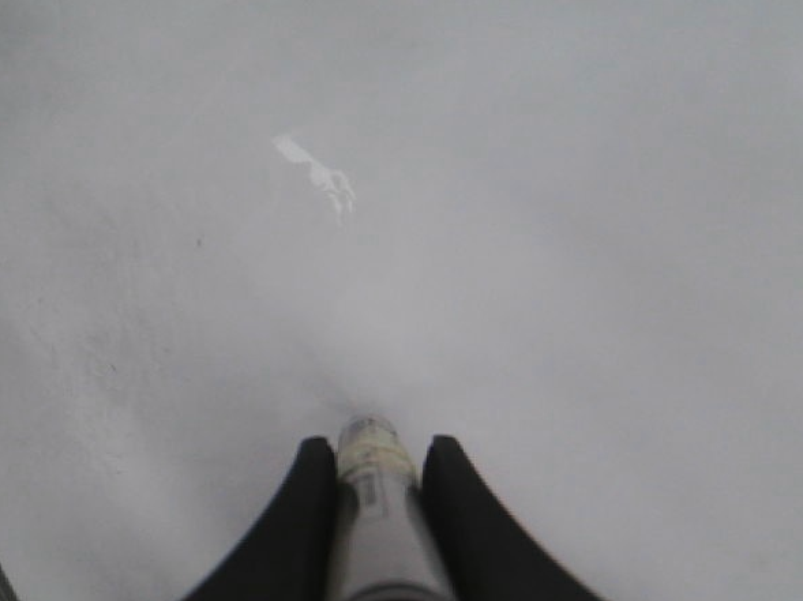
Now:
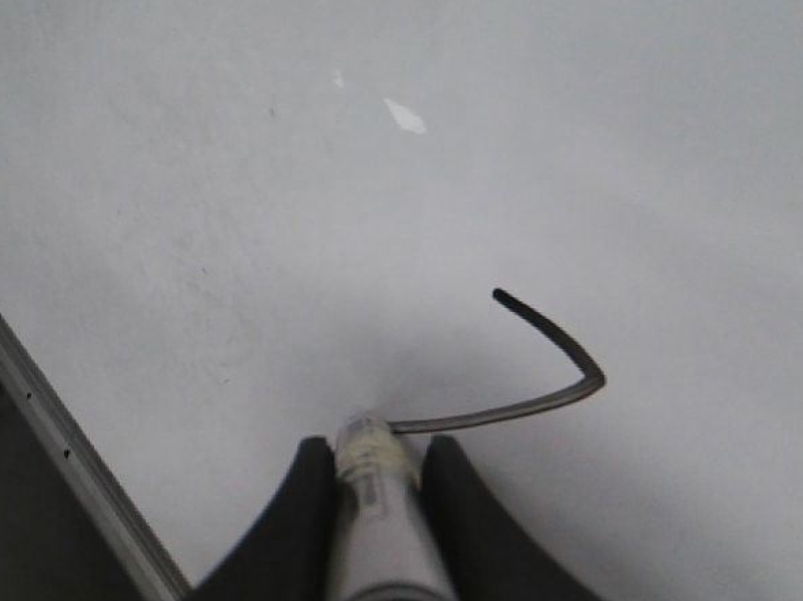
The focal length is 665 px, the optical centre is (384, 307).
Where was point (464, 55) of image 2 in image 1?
[383, 234]
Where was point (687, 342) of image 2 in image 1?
[530, 491]
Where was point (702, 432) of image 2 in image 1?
hidden
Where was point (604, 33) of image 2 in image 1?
[488, 240]
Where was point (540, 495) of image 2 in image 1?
out of view
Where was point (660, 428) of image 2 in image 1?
hidden
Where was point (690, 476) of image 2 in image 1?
out of view
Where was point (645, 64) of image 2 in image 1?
[516, 270]
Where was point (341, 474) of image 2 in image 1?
on the gripper
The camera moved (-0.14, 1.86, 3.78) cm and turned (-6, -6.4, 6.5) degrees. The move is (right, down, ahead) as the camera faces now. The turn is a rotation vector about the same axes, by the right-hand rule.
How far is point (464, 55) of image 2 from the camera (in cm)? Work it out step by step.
Match in image 1: (383, 234)
Lens distortion: small
With the camera's turn undone = (383, 234) rotated by (6, 6.4, -6.5) degrees = (446, 158)
Disparity in y = 158 - 55 = 103 px
Pixels from centre = 158 - 307 = -149 px
Depth = (focal length * move down - pixels from centre * move ahead) / disparity = (665 * 1.86 - (-149) * 3.78) / 103 = (1236.9 - (-563.22)) / 103 = 1800.12 / 103 = 17.5 cm
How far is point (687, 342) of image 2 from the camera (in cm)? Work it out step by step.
Match in image 1: (530, 491)
Lens distortion: small
With the camera's turn undone = (530, 491) rotated by (6, 6.4, -6.5) degrees = (622, 401)
Disparity in x = 622 - 687 = -65 px
Pixels from centre = 622 - 384 = 238 px
Depth = (focal length * move right - pixels from centre * move ahead) / disparity = (665 * (-0.14) - 238 * 3.78) / (-65) = (-93.1 - 899.64) / (-65) = -992.74 / (-65) = 15.3 cm
